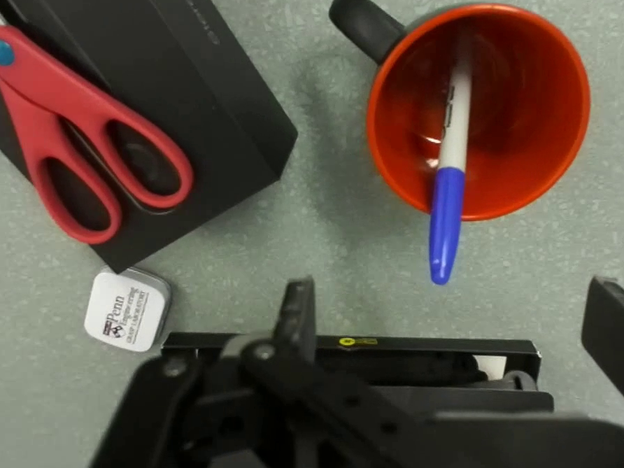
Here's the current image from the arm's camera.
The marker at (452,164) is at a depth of 217 millimetres.
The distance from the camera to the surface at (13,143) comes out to 236 millimetres.
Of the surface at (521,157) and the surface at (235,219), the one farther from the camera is the surface at (235,219).
